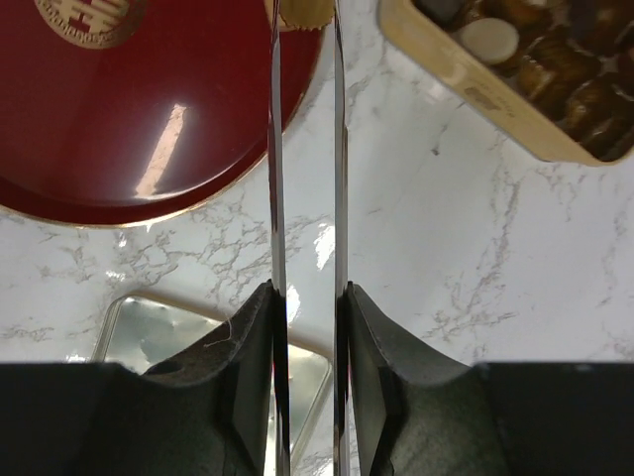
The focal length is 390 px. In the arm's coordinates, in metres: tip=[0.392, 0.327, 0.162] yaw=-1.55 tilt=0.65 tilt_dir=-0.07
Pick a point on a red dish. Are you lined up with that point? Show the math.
Red dish: at (135, 99)
Where the gripper would land, going straight down: (297, 224)
Error right in the image ≈ -0.109 m
Error up in the image ≈ 0.088 m
Image right, in the arm's axes = (cos(yaw), sin(yaw)) = (cos(-1.55), sin(-1.55)) = (0.021, -1.000)
Image up, in the arm's axes = (-sin(yaw), cos(yaw)) = (1.000, 0.021)
Move = error right × image right + error up × image up = -0.109 × (0.021, -1.000) + 0.088 × (1.000, 0.021) = (0.086, 0.111) m
Target = tip + move = (0.392, 0.327) + (0.086, 0.111) = (0.478, 0.438) m
Length of the move = √(0.086² + 0.111²) = 0.140 m
Lined up (within 0.02 m)? 0.140 ≥ 0.02, so no
